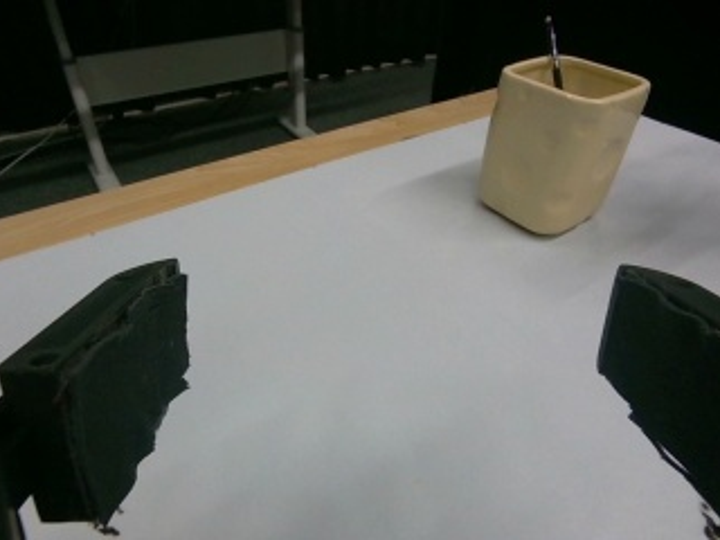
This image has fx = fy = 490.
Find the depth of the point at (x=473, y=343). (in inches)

About 11.7 in from the camera.

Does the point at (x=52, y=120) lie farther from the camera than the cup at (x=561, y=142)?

yes

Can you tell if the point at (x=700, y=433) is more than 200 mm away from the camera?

no

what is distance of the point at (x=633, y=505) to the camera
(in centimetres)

Estimated at 22.3 cm.

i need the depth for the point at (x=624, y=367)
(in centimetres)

The camera is 9.1 cm from the point at (x=624, y=367).

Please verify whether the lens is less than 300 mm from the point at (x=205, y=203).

no

